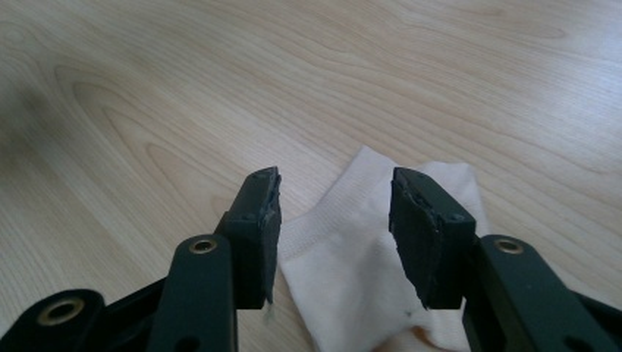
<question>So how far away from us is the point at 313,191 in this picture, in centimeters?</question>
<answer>Roughly 16.4cm.</answer>
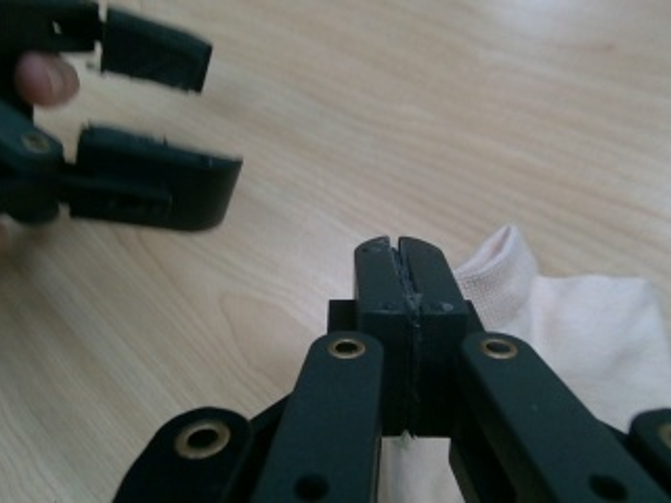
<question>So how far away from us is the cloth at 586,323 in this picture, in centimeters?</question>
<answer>Roughly 14.8cm.</answer>
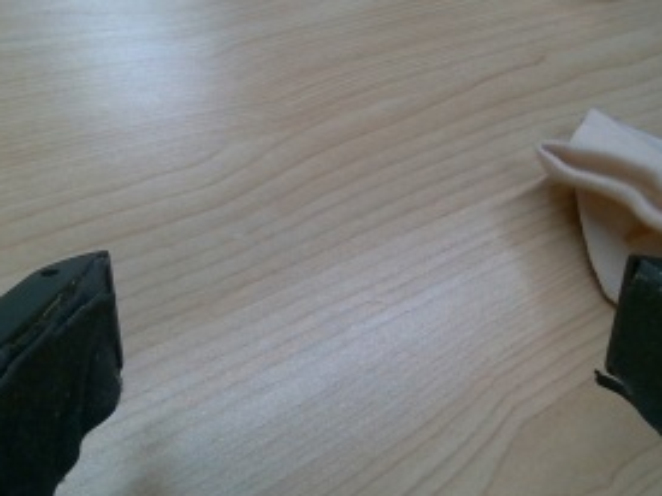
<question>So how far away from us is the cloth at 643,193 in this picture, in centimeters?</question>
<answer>Roughly 13.4cm.</answer>
